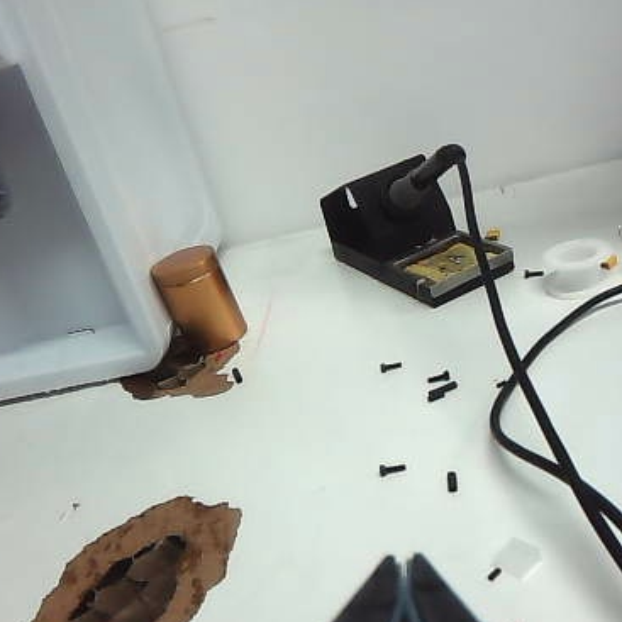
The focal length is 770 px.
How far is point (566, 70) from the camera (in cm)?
69.4
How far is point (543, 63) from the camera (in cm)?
69.0
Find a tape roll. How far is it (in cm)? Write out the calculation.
Location: (573, 263)
Edge pixels: (546, 273), (605, 258)
Apparent size = sqrt((605 - 546)^2 + (273 - 258)^2) = 61 px
True size: about 3.8 cm
Depth = focal length * true size / apparent size = 770 * 3.8 / 61 = 48.0 cm
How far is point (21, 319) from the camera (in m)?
0.574
